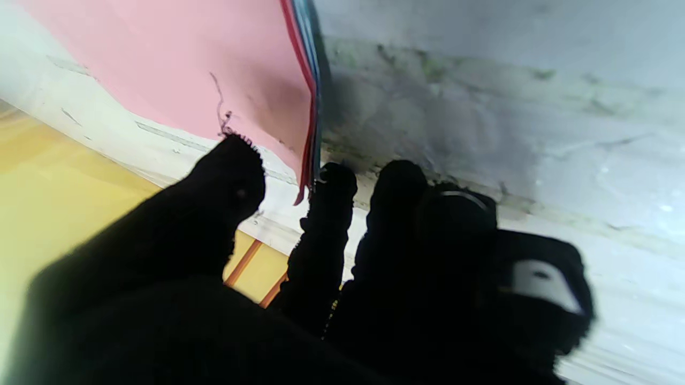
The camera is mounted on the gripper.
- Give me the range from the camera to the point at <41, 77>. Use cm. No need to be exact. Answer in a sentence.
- The estimated depth of the point at <41, 77> from the camera is 22 cm.
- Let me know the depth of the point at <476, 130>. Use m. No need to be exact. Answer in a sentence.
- The camera is separated from the point at <476, 130> by 0.08 m.
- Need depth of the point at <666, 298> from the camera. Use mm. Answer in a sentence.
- The estimated depth of the point at <666, 298> from the camera is 106 mm.
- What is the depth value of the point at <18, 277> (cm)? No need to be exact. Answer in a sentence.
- In this image, the depth of the point at <18, 277> is roughly 29 cm.
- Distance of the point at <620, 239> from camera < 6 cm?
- No
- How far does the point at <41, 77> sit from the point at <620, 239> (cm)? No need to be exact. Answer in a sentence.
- Measured in 3D, the distance from the point at <620, 239> to the point at <41, 77> is 36 cm.
